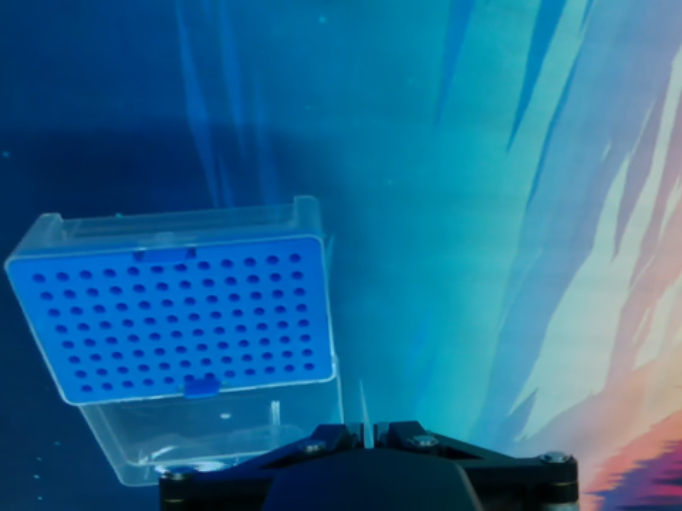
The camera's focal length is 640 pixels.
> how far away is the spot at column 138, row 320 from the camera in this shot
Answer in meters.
0.274 m
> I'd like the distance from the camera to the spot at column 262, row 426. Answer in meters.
0.357 m
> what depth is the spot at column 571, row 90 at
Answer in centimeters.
26.2 cm
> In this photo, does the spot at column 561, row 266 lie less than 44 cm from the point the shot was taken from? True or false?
true
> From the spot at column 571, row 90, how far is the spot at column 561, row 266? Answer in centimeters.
9.1 cm
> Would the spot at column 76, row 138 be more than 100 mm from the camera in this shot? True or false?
true
